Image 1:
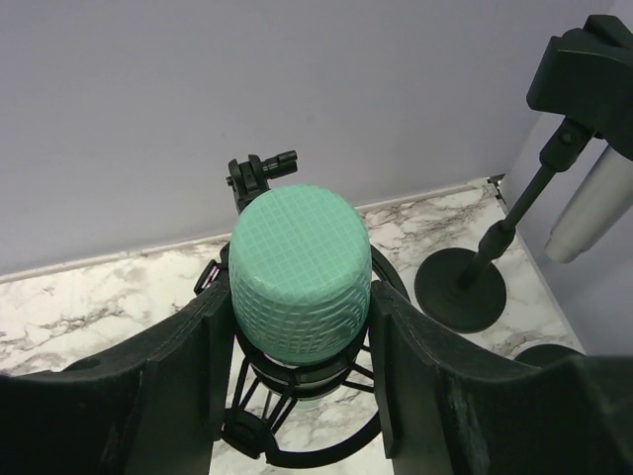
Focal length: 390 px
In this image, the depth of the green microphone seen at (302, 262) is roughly 9.4 cm.
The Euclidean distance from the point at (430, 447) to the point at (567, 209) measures 26.9 cm.
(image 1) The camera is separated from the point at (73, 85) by 31.4 cm.
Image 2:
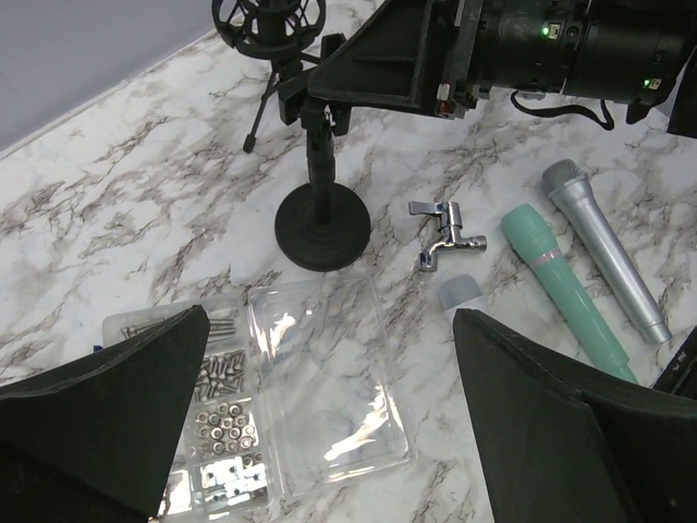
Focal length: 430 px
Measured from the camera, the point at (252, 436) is 41.5 cm away.
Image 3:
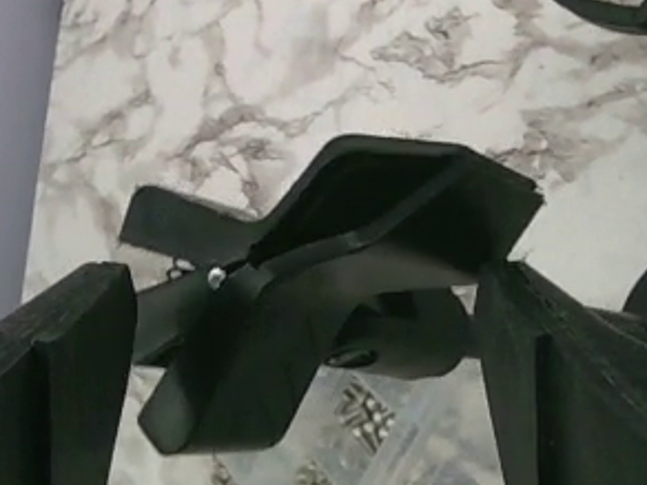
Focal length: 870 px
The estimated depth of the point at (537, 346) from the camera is 11.0 cm.
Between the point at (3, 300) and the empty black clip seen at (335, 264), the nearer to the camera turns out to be the empty black clip seen at (335, 264).
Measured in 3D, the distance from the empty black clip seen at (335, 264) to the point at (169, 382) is 4.2 cm.
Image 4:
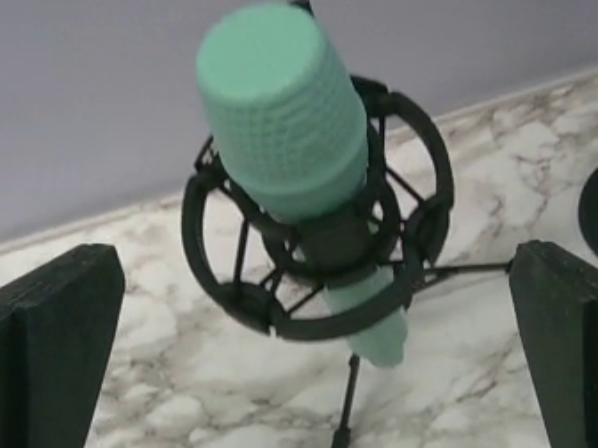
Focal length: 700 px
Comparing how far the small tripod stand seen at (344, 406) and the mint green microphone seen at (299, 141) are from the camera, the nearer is the mint green microphone.
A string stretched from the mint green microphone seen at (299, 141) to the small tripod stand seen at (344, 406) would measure 33.7 cm.
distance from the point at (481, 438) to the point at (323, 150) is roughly 34.9 cm
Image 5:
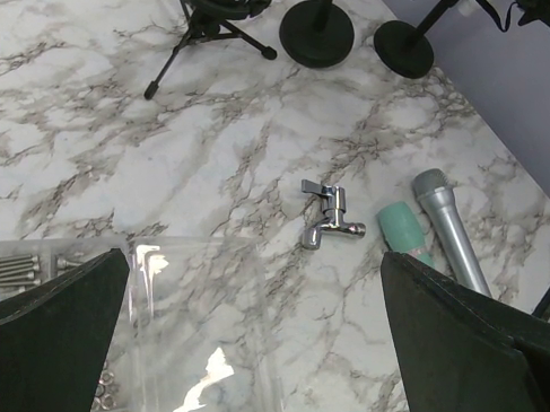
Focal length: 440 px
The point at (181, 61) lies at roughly 56.7 cm from the camera.
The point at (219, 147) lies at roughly 53.7 cm from the camera.
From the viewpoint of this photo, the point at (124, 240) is 45.2 cm away.
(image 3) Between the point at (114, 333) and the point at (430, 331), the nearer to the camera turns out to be the point at (114, 333).
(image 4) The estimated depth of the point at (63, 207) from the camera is 65.3 cm.
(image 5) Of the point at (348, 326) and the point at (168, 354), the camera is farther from the point at (348, 326).
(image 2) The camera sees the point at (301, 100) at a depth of 30.1 cm.
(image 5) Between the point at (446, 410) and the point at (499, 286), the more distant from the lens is the point at (499, 286).
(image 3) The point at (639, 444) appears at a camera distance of 7.4 cm.
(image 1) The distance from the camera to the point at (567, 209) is 27.9 cm.
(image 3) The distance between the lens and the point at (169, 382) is 16.6 cm.
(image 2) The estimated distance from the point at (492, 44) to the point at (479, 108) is 35.6 cm.
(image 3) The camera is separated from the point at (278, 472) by 52.1 cm.
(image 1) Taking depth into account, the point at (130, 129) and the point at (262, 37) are 15.3 cm apart.
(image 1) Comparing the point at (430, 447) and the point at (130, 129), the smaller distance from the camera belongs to the point at (430, 447).
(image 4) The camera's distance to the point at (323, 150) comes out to 19.1 cm.
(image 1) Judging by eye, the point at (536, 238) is 52.7 cm from the camera.
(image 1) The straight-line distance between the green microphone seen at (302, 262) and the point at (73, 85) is 32.3 cm.
